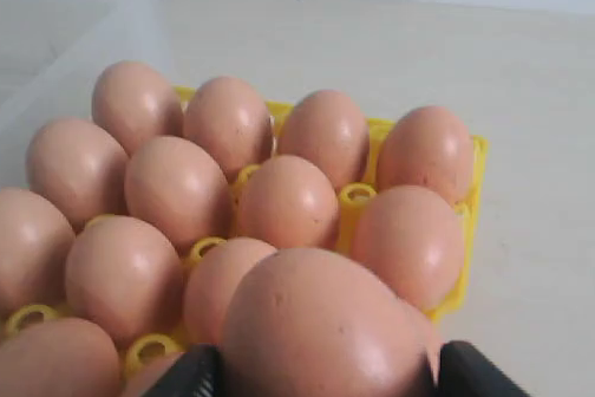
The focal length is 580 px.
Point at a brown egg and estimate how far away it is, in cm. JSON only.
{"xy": [328, 381], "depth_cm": 9.9}
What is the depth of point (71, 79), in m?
0.285
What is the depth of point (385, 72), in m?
0.417
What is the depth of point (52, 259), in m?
0.217
